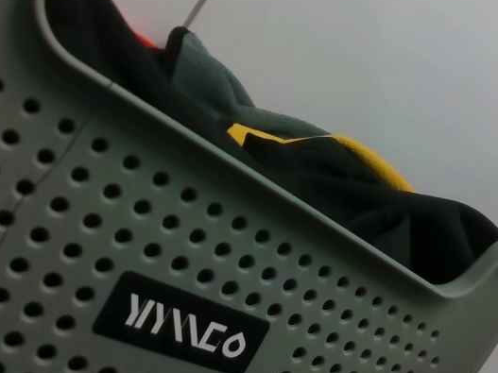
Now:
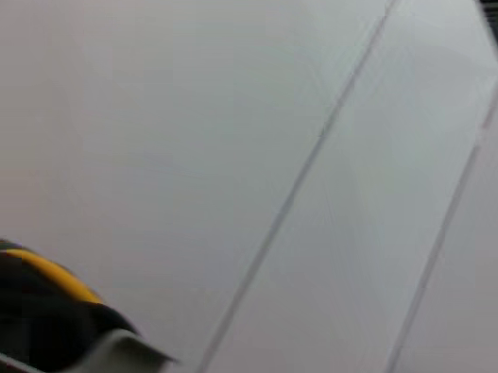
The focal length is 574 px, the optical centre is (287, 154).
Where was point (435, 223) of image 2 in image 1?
out of view
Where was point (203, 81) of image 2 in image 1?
out of view
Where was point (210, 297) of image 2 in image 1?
out of view
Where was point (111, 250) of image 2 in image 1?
[417, 142]
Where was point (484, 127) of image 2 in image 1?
out of view
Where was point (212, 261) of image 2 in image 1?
out of view
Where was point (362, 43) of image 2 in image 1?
out of view
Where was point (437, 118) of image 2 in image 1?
out of view
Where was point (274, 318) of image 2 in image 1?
out of view
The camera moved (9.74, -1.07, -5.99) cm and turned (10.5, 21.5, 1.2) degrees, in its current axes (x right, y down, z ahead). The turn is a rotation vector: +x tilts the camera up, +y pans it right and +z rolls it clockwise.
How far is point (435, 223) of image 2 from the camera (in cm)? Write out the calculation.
Match in image 1: out of view, so can't triangulate
Depth by eye: about 105.2 cm
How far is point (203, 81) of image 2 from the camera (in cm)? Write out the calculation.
Match in image 1: out of view, so can't triangulate
Depth by eye: about 65.8 cm
